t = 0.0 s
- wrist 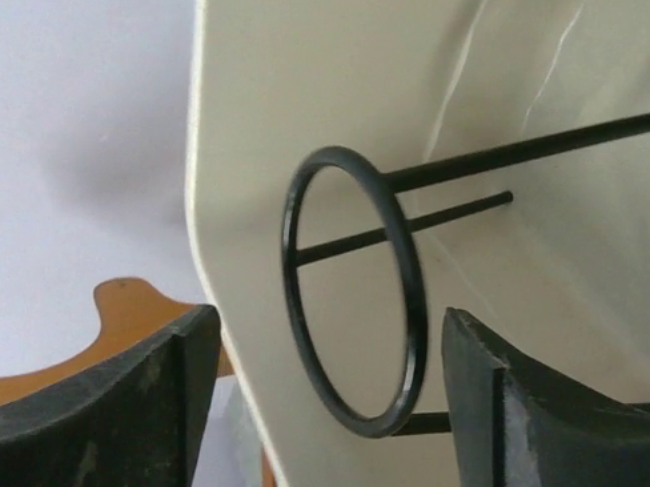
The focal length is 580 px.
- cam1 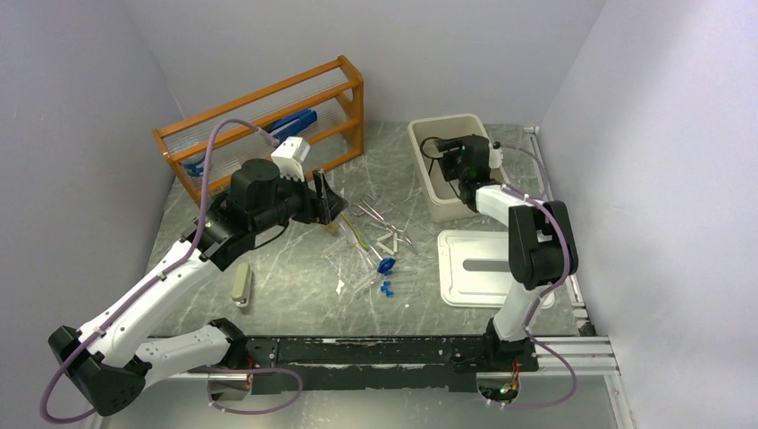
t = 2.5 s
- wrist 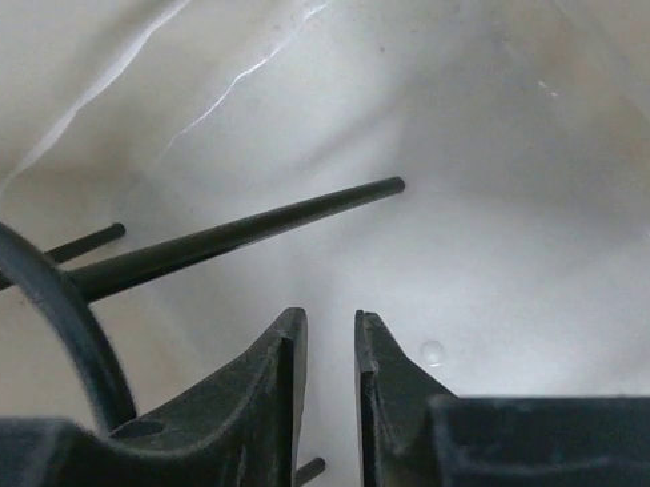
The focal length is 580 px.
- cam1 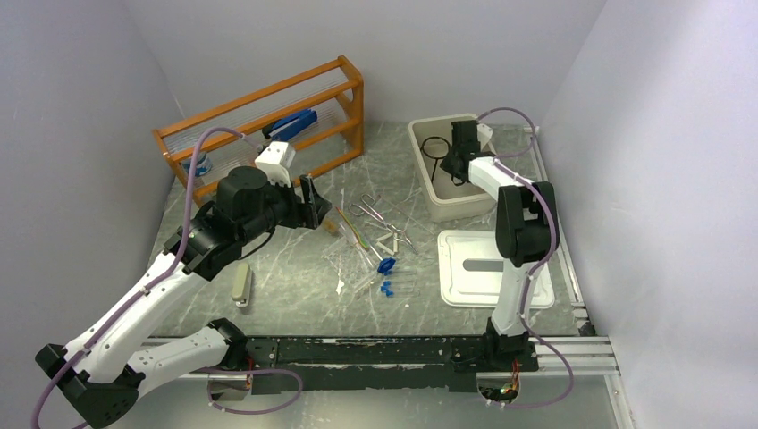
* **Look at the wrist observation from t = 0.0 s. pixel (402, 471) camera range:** 19.3 cm
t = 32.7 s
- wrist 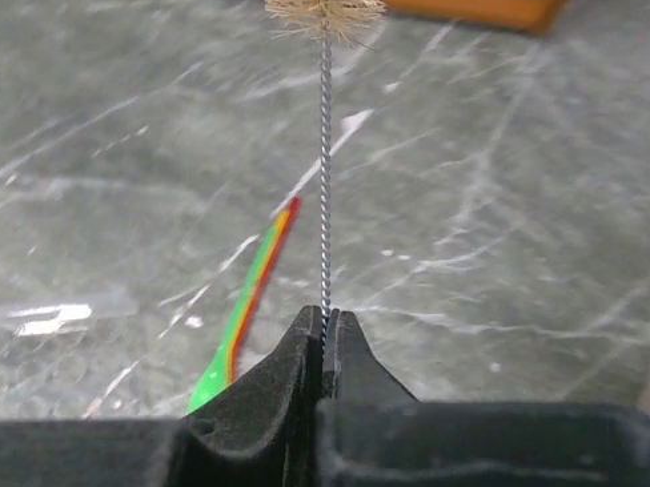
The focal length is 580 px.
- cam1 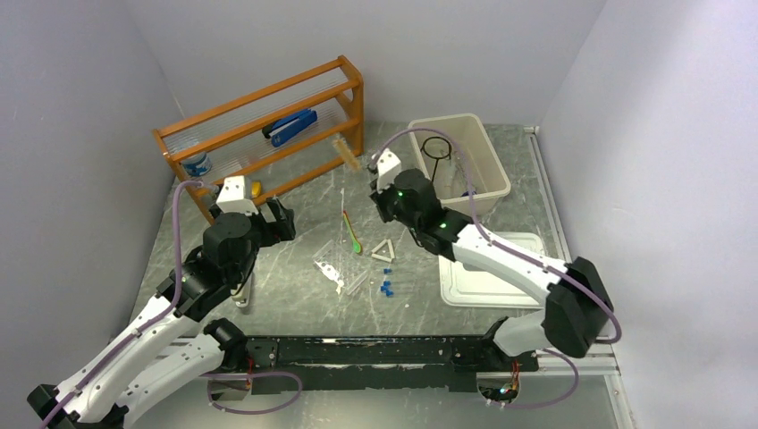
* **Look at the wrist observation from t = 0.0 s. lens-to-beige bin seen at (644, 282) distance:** 21.5 cm
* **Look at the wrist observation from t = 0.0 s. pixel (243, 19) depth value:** 18.8 cm
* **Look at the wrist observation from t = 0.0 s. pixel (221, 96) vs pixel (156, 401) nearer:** pixel (156, 401)
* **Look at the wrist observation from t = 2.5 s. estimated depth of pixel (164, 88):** 21.9 cm
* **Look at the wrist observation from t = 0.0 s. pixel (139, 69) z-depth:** 35.8 cm
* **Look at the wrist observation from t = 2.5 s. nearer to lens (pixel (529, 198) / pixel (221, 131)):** pixel (529, 198)
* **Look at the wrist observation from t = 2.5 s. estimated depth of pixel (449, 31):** 18.1 cm
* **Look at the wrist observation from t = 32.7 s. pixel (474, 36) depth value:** 40.6 cm
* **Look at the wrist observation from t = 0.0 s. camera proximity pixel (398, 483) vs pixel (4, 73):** pixel (398, 483)
